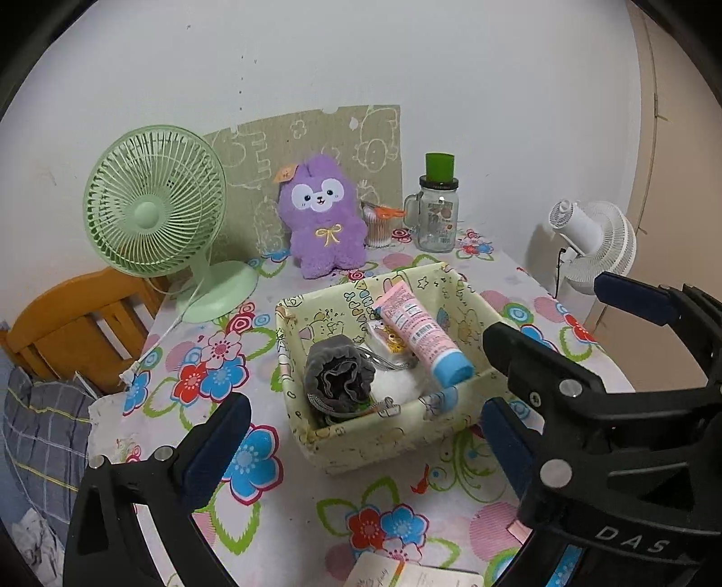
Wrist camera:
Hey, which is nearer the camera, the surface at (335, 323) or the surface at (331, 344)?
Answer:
The nearer one is the surface at (331, 344).
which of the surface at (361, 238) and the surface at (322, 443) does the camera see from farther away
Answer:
It would be the surface at (361, 238).
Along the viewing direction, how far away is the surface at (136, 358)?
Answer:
Maybe 58.1 cm.
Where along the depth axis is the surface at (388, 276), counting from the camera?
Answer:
Looks like 29.6 cm.
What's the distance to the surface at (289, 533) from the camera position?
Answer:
Roughly 18.6 cm.
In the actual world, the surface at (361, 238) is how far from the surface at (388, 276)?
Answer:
About 20.5 cm apart.
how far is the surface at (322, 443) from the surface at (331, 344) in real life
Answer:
Around 9.4 cm, point to point.
